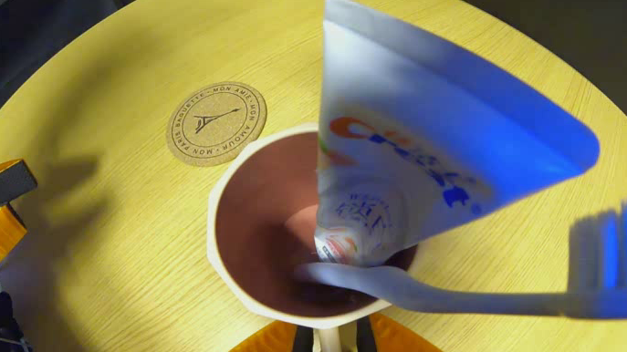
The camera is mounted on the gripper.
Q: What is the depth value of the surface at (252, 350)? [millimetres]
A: 94 millimetres.
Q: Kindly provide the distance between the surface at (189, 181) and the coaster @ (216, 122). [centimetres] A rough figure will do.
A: 6 centimetres.
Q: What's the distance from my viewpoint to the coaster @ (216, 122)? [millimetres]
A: 236 millimetres.
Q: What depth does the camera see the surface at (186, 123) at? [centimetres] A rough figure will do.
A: 24 centimetres.
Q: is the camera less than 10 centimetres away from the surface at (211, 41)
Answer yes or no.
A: No.
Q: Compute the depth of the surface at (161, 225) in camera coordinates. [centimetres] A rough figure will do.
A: 20 centimetres.
